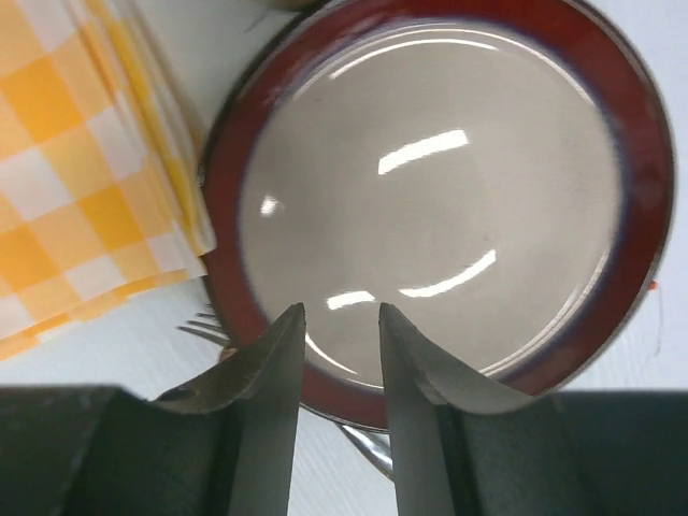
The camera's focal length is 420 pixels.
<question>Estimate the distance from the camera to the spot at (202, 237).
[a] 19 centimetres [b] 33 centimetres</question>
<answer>[a] 19 centimetres</answer>
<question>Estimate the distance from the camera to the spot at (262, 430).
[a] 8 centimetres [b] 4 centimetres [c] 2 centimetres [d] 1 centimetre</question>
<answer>[a] 8 centimetres</answer>
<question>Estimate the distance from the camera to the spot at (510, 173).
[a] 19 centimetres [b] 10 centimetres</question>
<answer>[a] 19 centimetres</answer>
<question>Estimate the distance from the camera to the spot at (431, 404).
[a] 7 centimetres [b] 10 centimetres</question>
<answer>[a] 7 centimetres</answer>
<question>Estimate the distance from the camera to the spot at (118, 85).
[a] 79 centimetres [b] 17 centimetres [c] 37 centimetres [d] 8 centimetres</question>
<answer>[b] 17 centimetres</answer>
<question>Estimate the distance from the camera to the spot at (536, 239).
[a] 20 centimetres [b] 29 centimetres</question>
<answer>[a] 20 centimetres</answer>
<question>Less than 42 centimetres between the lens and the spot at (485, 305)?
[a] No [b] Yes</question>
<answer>[b] Yes</answer>
